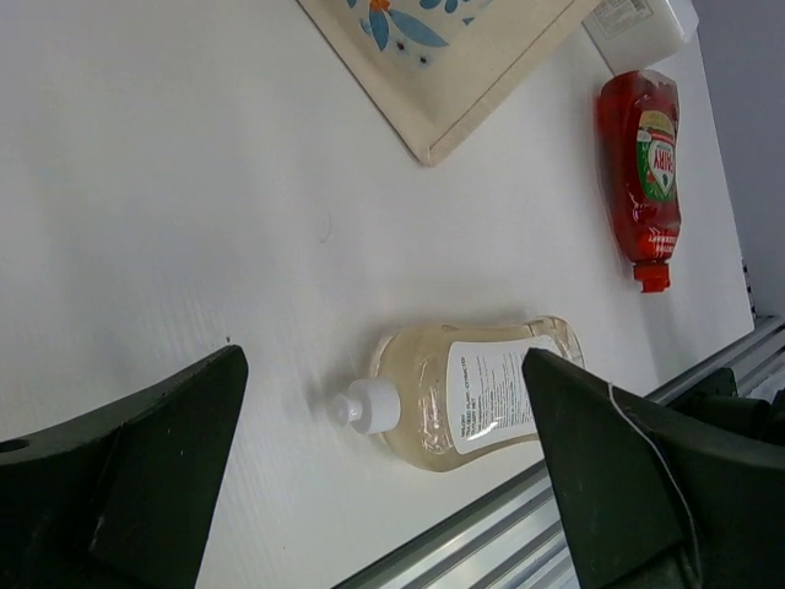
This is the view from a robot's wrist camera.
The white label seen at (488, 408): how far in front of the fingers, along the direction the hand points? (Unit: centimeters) Roughly 5.6 centimeters ahead of the tips.
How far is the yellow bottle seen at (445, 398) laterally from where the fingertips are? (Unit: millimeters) It's 31 millimeters to the right.
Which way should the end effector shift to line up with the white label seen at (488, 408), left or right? Right, that's it.
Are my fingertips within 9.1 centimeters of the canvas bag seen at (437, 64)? No.
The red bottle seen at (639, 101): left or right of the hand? Hmm, right.
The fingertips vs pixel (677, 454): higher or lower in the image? In the image, the fingertips appear higher than pixel (677, 454).
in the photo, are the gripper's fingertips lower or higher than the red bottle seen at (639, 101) The gripper's fingertips are lower in the photo.
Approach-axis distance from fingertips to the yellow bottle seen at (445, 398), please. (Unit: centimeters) Approximately 5.3 centimeters.
